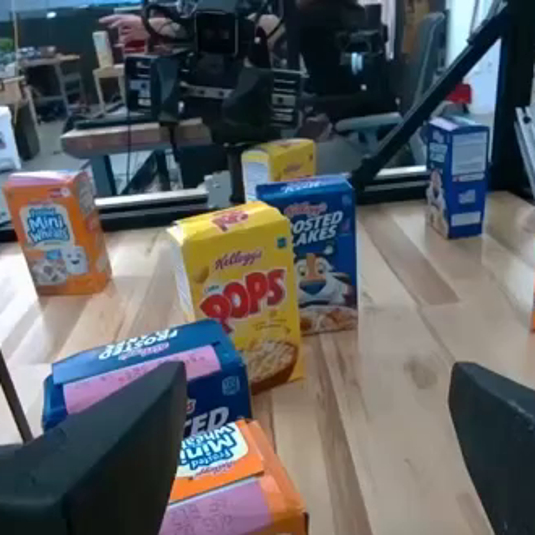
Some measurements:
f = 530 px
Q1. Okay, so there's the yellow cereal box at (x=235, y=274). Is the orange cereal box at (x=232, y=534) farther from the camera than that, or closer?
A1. closer

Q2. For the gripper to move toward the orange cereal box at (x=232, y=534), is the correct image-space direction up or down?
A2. down

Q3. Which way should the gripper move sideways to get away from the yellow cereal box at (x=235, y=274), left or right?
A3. right

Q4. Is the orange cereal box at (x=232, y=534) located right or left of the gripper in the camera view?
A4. left

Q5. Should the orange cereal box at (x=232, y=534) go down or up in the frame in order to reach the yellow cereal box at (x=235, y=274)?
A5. up

